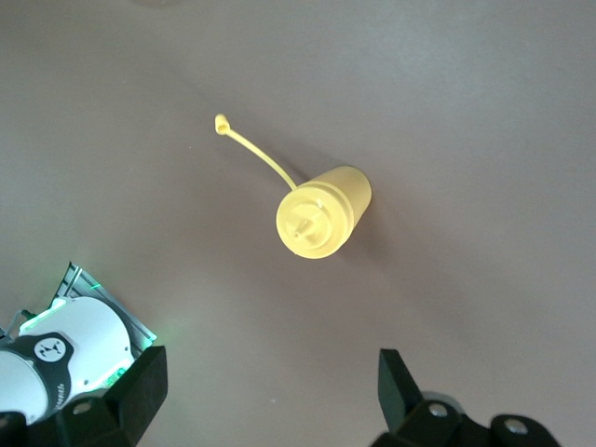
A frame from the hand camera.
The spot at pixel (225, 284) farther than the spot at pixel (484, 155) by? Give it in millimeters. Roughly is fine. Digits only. 145
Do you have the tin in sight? no
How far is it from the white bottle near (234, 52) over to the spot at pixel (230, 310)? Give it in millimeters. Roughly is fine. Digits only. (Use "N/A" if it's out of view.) N/A
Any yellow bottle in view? yes
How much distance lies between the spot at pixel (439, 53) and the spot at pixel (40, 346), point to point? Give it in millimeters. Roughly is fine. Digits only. 634
